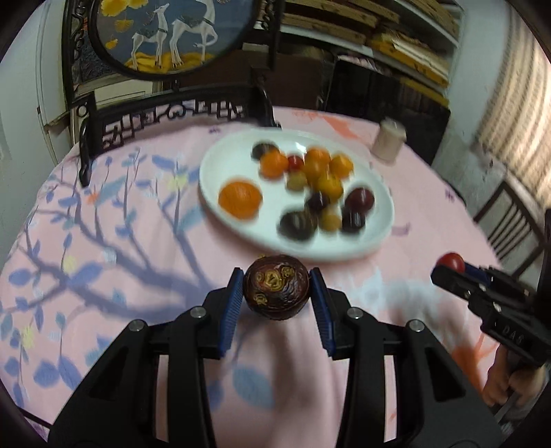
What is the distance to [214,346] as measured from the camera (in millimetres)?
64

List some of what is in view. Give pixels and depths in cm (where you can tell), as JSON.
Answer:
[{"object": "round deer painting", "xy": [165, 34]}, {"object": "pink flowered cloth", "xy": [103, 241], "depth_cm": 18.0}, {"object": "dark brown wrinkled fruit", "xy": [276, 291], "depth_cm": 10.8}, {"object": "tomato", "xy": [453, 261], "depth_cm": 13.0}, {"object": "white plate", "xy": [214, 172], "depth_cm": 25.0}]

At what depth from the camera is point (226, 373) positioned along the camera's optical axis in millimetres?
126

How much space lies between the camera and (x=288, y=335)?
0.512 feet

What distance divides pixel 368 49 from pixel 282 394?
1417 millimetres

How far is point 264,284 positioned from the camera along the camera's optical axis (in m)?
0.110

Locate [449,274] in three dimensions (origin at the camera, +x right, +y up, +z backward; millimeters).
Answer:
(139, -44, -121)

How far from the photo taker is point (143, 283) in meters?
0.161

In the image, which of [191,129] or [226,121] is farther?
[226,121]

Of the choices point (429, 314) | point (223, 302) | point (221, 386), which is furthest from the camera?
point (429, 314)

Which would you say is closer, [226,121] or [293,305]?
[293,305]

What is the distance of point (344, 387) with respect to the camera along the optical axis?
12.6 cm

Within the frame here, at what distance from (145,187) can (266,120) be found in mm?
277

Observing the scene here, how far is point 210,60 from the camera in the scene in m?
0.291

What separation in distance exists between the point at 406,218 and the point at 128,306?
0.380 meters

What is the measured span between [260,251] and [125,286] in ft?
0.463

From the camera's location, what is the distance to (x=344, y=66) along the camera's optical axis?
0.838 metres

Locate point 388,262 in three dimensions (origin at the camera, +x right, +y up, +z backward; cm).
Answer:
(13.7, -5.4, -22.7)
